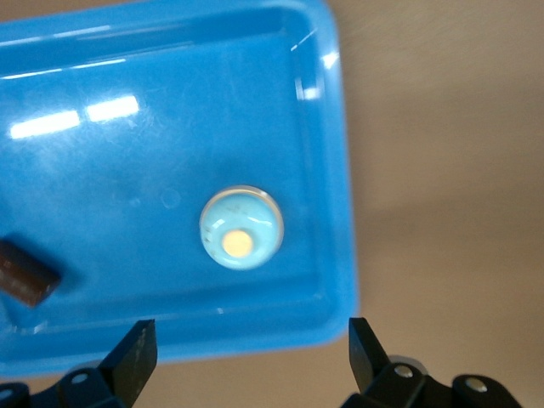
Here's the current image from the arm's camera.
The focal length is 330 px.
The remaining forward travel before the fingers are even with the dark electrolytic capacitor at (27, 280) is 4.1 inches.
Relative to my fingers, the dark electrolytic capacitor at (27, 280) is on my left.
